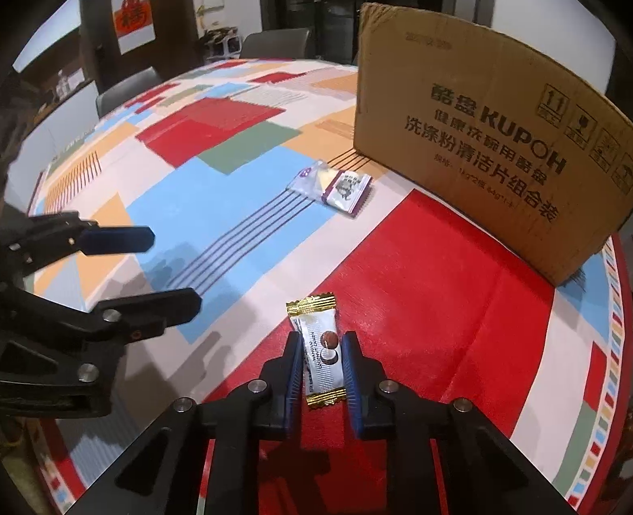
Looking through the camera, the candy at 320,352 is about 116 mm away.
The distance separating the patchwork cloth at 221,194 and the candy at 320,352 is roughly 160 mm.
Checking the patchwork cloth at 221,194 against pixel 235,273, the farther from the camera turns out to be the patchwork cloth at 221,194.
In this image, the depth of pixel 201,95 is roughly 426 mm.
The distance from pixel 263,140 to pixel 201,95 is 345 mm.
The estimated distance from pixel 359,74 to pixel 235,273 is 183 mm.
The photo places pixel 516,241 at a depth of 153 mm.
